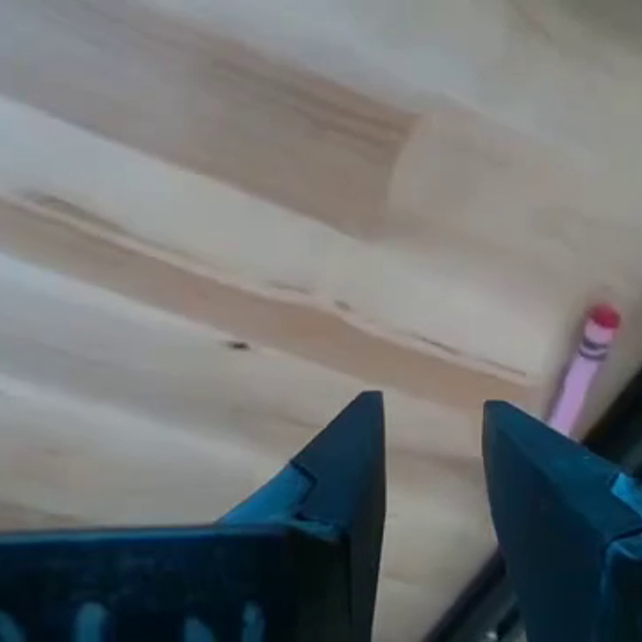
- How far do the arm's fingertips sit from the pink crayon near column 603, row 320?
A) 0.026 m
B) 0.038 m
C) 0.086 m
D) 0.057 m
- C) 0.086 m
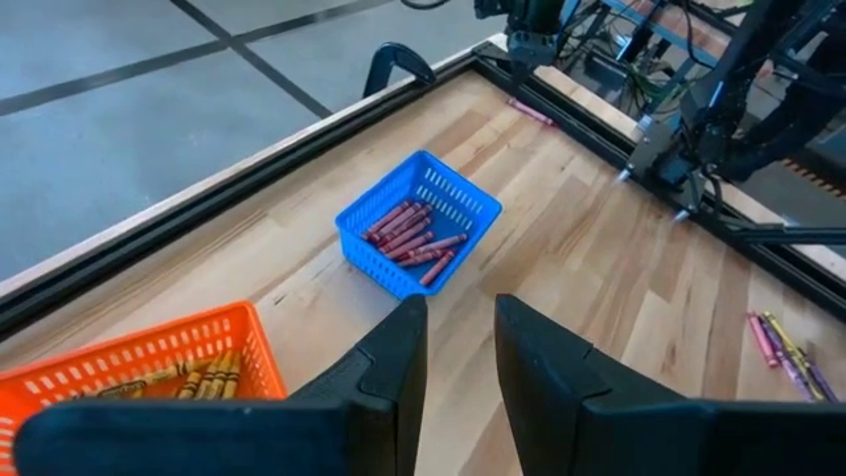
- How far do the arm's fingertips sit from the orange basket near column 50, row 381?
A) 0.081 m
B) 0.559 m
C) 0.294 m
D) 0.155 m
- C) 0.294 m
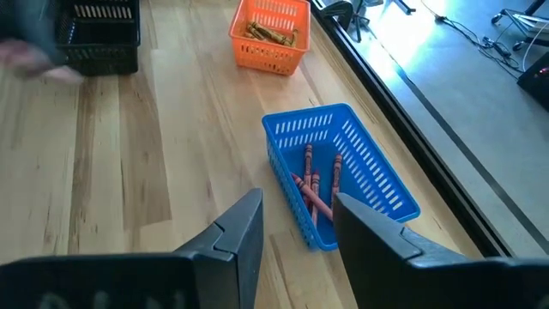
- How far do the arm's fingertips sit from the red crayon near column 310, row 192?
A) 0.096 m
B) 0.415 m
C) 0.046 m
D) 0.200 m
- D) 0.200 m
